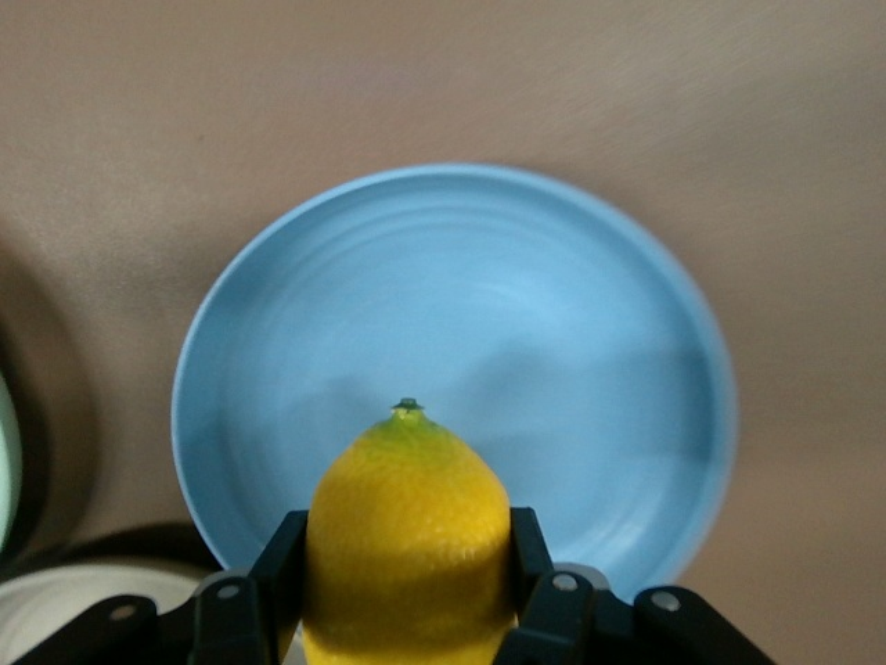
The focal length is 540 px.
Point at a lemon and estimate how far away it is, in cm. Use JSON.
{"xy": [410, 513], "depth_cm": 12.7}
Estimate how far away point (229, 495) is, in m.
0.198
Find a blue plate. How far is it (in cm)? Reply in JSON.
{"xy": [490, 294], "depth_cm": 18.8}
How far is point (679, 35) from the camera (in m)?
0.176
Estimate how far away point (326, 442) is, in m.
0.201
